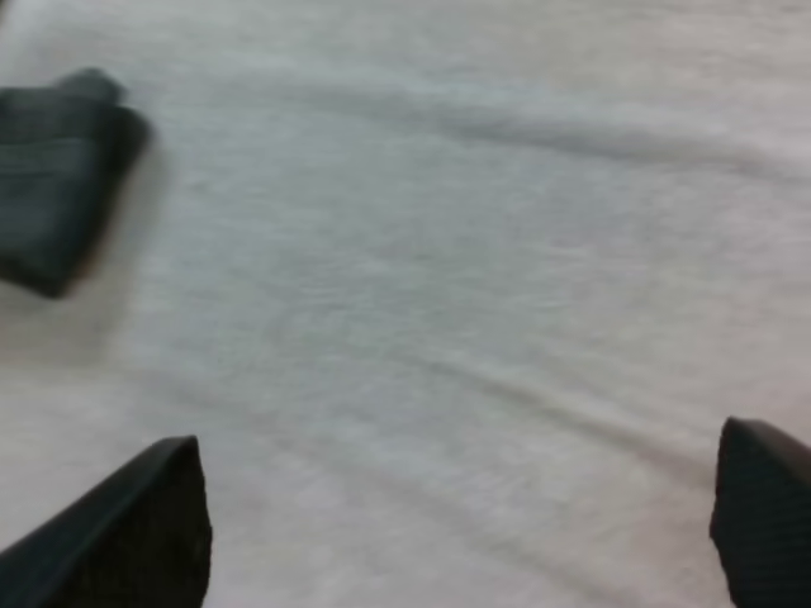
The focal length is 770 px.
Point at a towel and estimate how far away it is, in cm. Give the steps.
Pixel: (57, 177)
Endpoints: (72, 75), (72, 280)
Span in the image = 280 - 75 = 205 px
Real span ~ 14.4 cm
Depth = focal length * real span / span in the image = 770 * 14.4 / 205 = 54.1 cm
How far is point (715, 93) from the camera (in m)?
0.433
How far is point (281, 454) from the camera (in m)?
0.458
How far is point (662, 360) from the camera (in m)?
0.400
